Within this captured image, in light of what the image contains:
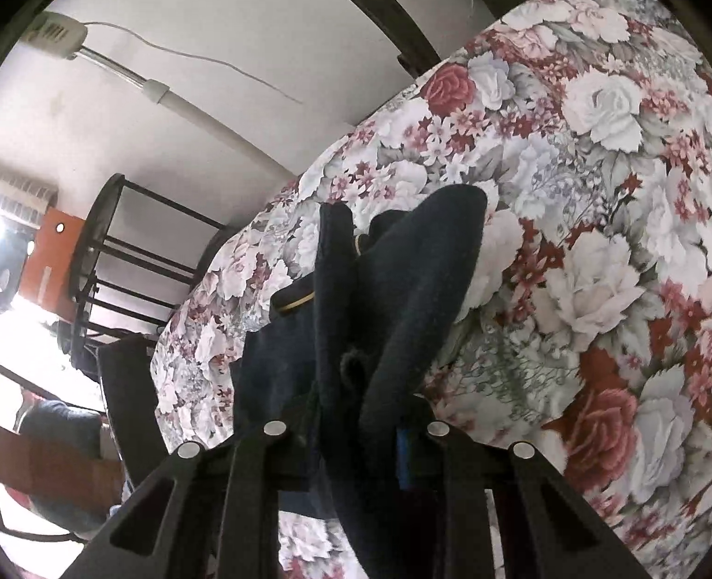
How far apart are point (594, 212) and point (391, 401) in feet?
0.566

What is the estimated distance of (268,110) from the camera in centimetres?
54.4

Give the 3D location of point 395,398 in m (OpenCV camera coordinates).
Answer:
(0.014, 0.037, 0.092)

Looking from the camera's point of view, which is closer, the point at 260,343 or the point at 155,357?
the point at 260,343

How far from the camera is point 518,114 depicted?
171 mm

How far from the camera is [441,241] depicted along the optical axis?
129mm

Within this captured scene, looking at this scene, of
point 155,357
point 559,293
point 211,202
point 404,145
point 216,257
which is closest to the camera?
point 559,293

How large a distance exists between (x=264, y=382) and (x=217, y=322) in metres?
0.164

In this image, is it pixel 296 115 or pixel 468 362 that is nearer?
pixel 468 362

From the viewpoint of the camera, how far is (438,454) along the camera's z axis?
68 mm

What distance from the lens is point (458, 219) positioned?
0.125 m

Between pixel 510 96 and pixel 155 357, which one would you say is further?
pixel 155 357

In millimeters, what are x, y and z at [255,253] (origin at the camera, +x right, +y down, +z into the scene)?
(-139, -51, 376)

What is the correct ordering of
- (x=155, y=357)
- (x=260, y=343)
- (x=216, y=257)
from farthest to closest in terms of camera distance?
(x=155, y=357) → (x=216, y=257) → (x=260, y=343)

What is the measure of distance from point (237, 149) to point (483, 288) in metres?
0.527

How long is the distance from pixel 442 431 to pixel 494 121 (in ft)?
0.759

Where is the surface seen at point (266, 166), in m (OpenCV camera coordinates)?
(-0.188, -0.261, 0.544)

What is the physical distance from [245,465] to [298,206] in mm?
297

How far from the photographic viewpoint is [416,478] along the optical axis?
0.201ft

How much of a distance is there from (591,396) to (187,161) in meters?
0.900

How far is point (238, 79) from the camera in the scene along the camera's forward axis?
0.454 m

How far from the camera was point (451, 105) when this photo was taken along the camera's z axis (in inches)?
8.13

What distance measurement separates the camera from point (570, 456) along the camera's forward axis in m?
0.104
